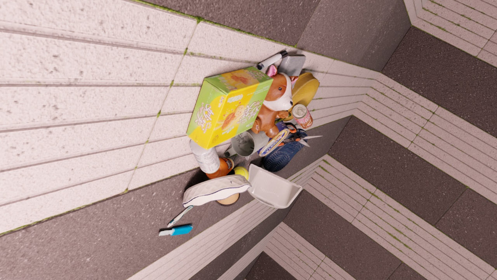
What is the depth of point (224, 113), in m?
0.828
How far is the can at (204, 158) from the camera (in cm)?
92.9
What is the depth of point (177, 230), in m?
1.135
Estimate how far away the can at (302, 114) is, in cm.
130.2
